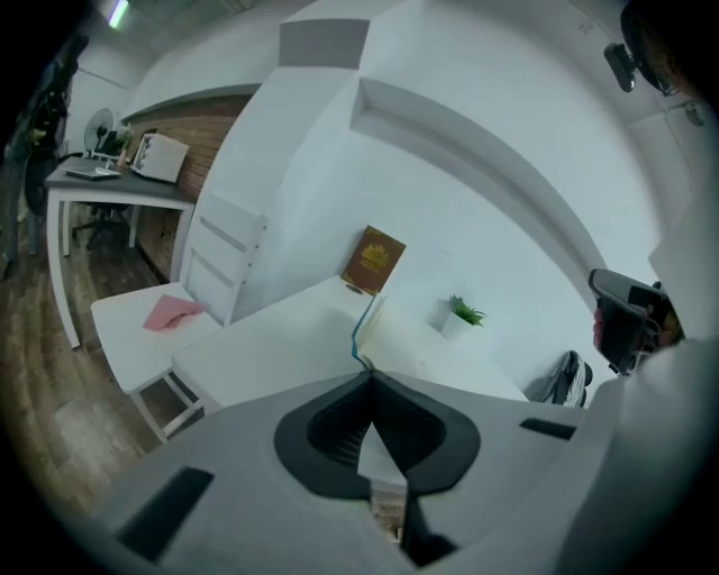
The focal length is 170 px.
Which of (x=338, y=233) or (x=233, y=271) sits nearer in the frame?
(x=233, y=271)

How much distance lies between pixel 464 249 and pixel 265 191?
2.497 feet

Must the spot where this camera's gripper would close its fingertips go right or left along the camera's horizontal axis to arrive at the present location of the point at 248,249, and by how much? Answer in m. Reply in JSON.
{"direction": "left", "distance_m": 0.382}

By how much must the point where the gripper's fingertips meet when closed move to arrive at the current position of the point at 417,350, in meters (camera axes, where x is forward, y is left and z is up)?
(0.332, -0.139, -0.121)

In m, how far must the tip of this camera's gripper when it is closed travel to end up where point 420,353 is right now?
0.380

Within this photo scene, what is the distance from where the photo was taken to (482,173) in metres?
0.544

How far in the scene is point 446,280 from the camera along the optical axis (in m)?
0.653

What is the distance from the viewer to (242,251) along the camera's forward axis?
19.30 inches

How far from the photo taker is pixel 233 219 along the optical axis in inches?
18.62

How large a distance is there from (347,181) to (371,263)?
1.152 ft

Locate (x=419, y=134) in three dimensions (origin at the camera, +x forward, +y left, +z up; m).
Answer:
(0.542, -0.230, 0.638)

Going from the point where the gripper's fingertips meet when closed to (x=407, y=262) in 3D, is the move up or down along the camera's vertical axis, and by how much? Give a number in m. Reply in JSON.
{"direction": "up", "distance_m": 0.155}

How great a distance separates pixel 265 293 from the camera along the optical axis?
0.697 m

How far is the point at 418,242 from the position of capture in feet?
2.090

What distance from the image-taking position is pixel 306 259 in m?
0.699

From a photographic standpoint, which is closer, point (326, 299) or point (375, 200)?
point (326, 299)

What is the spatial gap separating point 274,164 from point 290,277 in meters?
0.455

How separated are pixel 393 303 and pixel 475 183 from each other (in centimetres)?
61.2

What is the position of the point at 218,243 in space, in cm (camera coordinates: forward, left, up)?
(49.9, 53.2, 16.4)

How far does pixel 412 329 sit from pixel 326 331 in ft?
1.141

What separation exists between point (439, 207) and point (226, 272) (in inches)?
33.11

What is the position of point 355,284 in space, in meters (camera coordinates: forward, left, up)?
(0.652, 0.033, 0.012)

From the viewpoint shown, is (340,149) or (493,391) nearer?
(493,391)

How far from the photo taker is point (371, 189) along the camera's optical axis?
0.615 meters

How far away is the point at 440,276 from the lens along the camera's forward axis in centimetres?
65.3
